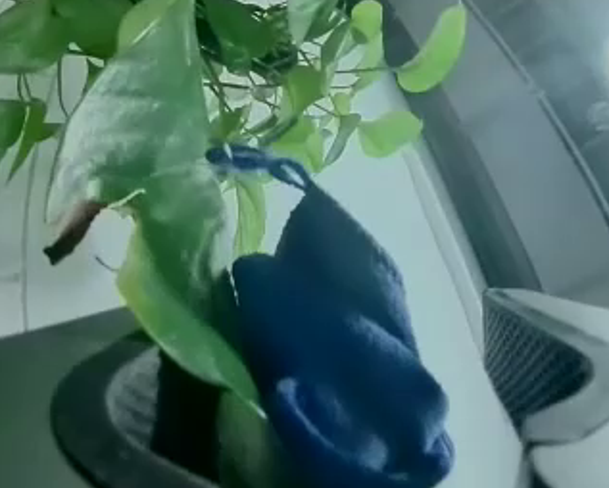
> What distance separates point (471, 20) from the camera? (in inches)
62.1 in
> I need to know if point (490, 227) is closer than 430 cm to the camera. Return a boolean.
true
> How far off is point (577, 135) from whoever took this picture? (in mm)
1421 mm
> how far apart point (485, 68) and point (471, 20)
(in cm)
48.2 cm
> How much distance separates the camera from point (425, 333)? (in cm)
120.6 cm
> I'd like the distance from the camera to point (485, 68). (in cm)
159.6 cm
